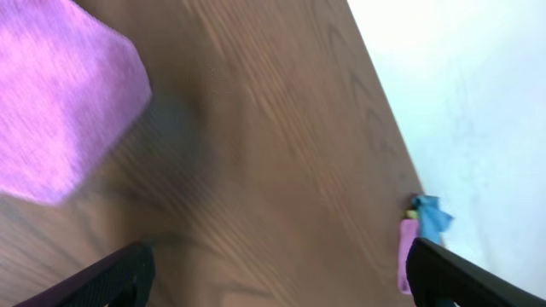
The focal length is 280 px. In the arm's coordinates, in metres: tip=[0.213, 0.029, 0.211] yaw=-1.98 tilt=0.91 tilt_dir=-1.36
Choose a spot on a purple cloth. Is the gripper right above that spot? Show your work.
Purple cloth: at (77, 93)
Spot straight below the gripper: (95, 192)
Error right in the image ≈ -0.030 m
Error up in the image ≈ 0.073 m
Image right, in the arm's axes = (cos(yaw), sin(yaw)) = (cos(-1.98), sin(-1.98)) = (-0.398, -0.917)
Image up, in the arm's axes = (-sin(yaw), cos(yaw)) = (0.917, -0.398)
Move = error right × image right + error up × image up = -0.030 × (-0.398, -0.917) + 0.073 × (0.917, -0.398) = (0.079, -0.002) m
New position = tip + move = (0.213, 0.029) + (0.079, -0.002) = (0.292, 0.027) m
Distance to move = √(0.079² + (-0.002)²) = 0.079 m
Lined up (within 0.02 m)? 0.079 ≥ 0.02, so no
